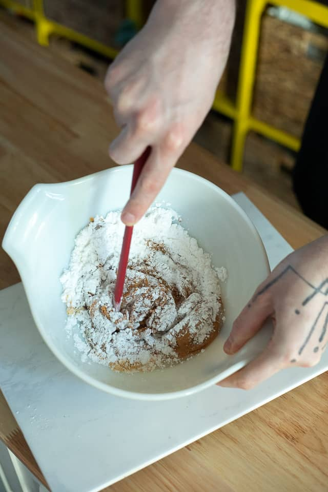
- Now determine: the bowl rim or the surface at (302, 226), which is farther from the camera?
= surface at (302, 226)
- Length of the straight line joining the bowl rim at (59, 353) and the red spatula at (127, 236) in centimetres?
= 11.9
- Which sits further from the lens, the surface at (101, 140) or the red spatula?
= surface at (101, 140)
